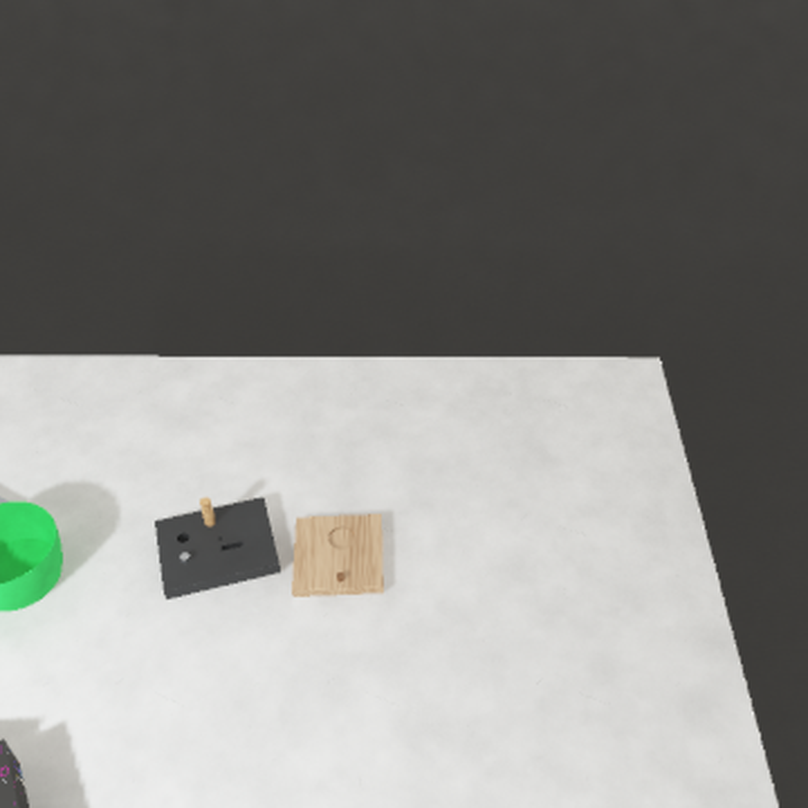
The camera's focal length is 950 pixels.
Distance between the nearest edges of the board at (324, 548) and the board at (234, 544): 1.6 cm
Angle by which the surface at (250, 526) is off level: 0 degrees
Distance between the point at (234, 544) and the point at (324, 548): 10.9 cm
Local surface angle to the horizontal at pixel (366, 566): 0 degrees
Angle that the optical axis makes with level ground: 44 degrees
